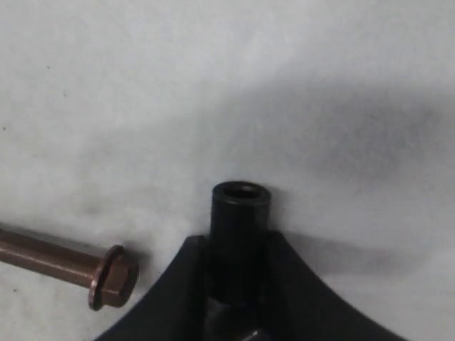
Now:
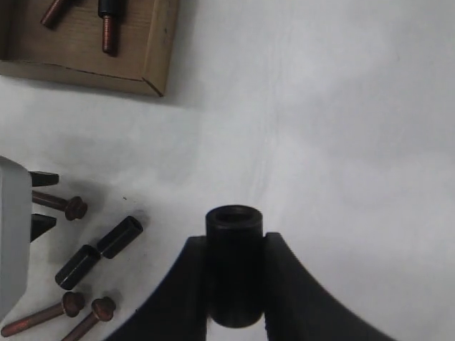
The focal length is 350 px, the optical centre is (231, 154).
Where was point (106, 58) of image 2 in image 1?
out of view
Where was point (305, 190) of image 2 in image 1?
out of view
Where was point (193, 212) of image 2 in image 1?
[427, 272]
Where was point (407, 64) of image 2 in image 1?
out of view
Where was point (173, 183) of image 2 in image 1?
[386, 207]
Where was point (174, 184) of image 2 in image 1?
[388, 209]
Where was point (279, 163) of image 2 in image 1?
out of view
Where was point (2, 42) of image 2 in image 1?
out of view
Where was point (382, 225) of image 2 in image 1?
out of view
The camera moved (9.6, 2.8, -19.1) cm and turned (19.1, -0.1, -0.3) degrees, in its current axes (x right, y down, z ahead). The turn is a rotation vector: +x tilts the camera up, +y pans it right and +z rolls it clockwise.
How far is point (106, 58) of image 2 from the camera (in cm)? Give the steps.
Match in image 1: out of view, so can't triangulate
Depth by eye ≈ 29.6 cm
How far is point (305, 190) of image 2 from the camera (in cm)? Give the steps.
Match in image 1: out of view, so can't triangulate
Depth by eye ≈ 28.5 cm
